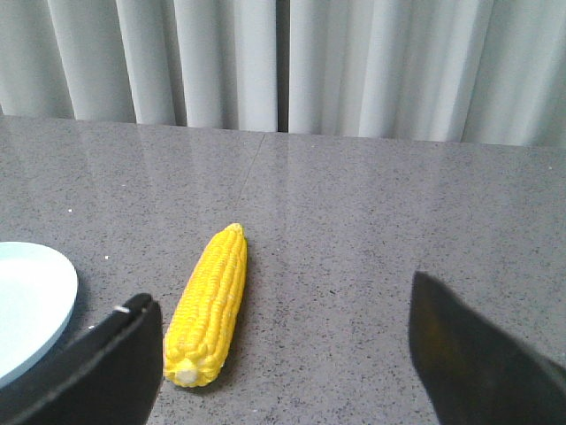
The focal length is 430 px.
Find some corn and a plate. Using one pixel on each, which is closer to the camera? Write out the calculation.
Corn: at (199, 334), depth ≈ 30.6 cm
Plate: at (38, 276), depth ≈ 41.4 cm
Compare the depths: 30.6 < 41.4
Answer: corn
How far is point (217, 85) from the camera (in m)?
0.71
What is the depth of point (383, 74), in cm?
65.2
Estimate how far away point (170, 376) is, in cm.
30.6
